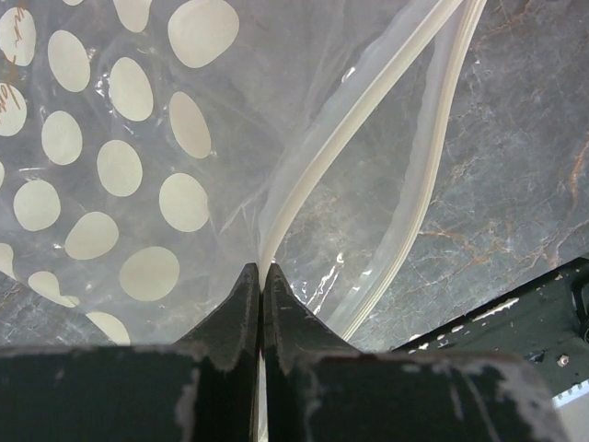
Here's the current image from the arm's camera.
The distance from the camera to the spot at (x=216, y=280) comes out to 29.5 centimeters.
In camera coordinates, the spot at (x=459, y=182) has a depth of 32.7 centimeters.
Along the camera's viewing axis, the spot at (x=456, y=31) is 29.9 centimeters out.
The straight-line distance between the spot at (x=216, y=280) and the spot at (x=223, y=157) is 9.1 centimeters.
